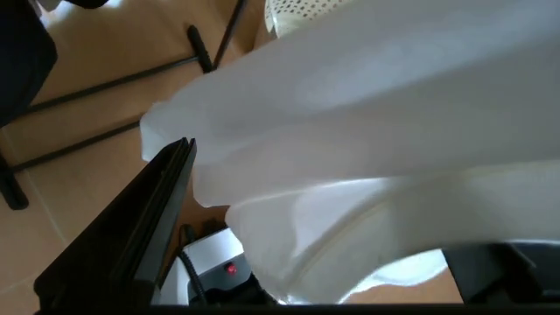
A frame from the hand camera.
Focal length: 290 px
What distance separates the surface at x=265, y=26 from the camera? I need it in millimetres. 1028
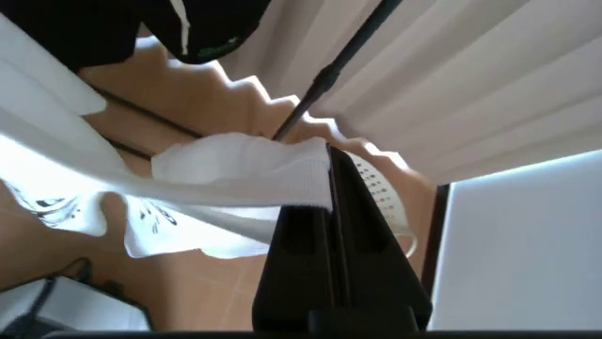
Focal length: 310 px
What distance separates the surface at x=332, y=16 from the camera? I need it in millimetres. 931
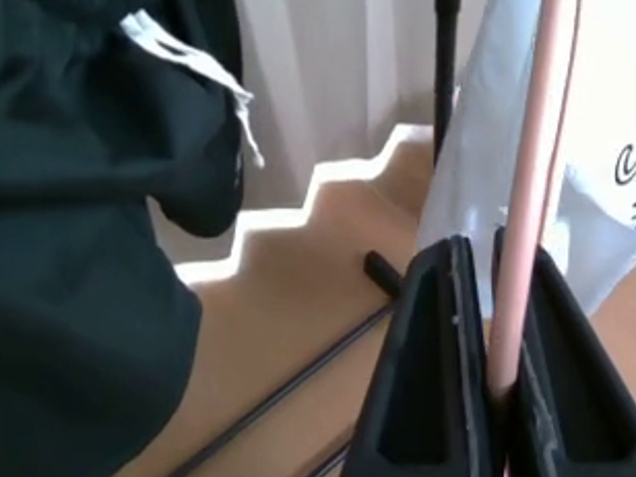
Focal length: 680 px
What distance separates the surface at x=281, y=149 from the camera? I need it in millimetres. 1338
